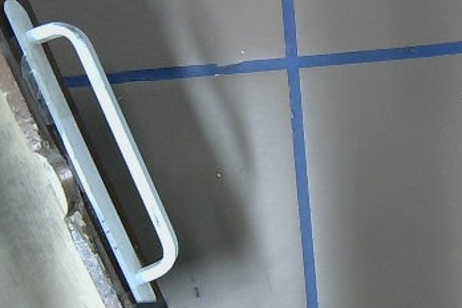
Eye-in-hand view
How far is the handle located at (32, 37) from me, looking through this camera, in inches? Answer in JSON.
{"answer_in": 14.4}
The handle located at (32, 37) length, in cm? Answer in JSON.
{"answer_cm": 16.7}
